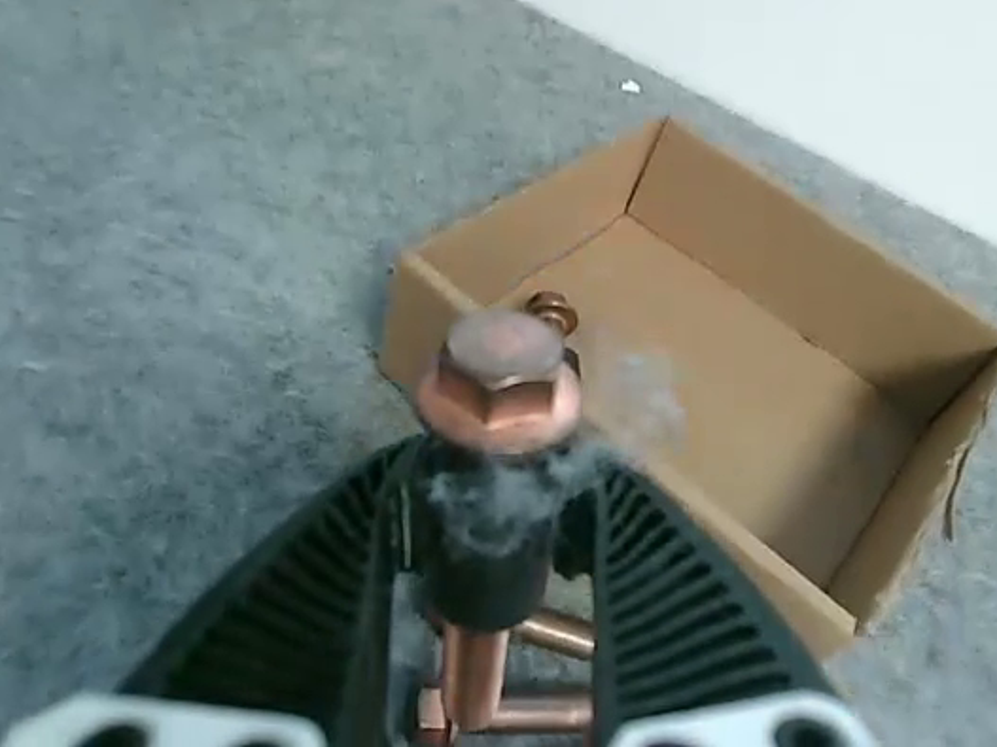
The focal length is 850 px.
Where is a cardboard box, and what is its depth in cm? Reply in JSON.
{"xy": [835, 382], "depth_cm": 32.9}
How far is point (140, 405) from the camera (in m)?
0.246
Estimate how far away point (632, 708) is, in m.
0.080
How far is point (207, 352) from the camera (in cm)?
26.5
